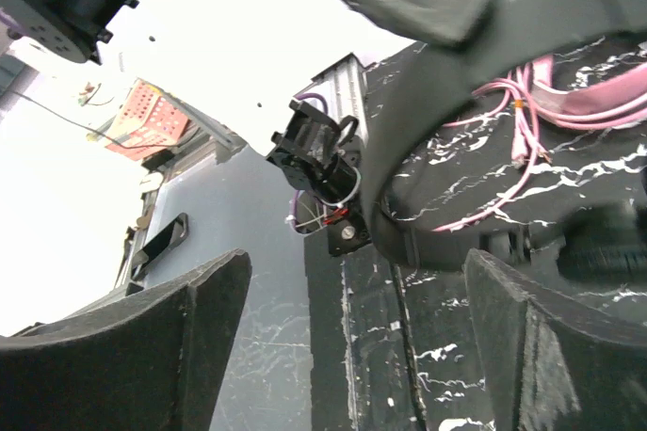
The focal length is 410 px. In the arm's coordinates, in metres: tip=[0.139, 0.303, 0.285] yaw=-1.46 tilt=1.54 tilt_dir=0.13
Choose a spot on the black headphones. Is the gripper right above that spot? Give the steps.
Black headphones: pixel (618, 12)
Where the gripper would land: (533, 401)
Gap right in the picture ~ 0.094 m
Gap up in the picture ~ 0.003 m
Picture right, in the arm's axes = (cos(yaw), sin(yaw)) = (cos(-1.46), sin(-1.46)) = (0.111, -0.994)
Picture up, in the arm's axes = (-sin(yaw), cos(yaw)) = (0.994, 0.111)
Move = gap right * picture right + gap up * picture up = 0.094 * (0.111, -0.994) + 0.003 * (0.994, 0.111) = (0.013, -0.093) m
Target = tip + move = (0.139, 0.303) + (0.013, -0.093) = (0.152, 0.210) m
Length of the move = sqrt(0.013**2 + (-0.093)**2) = 0.094 m
Lined up (within 0.02 m)? 0.094 >= 0.02, so no
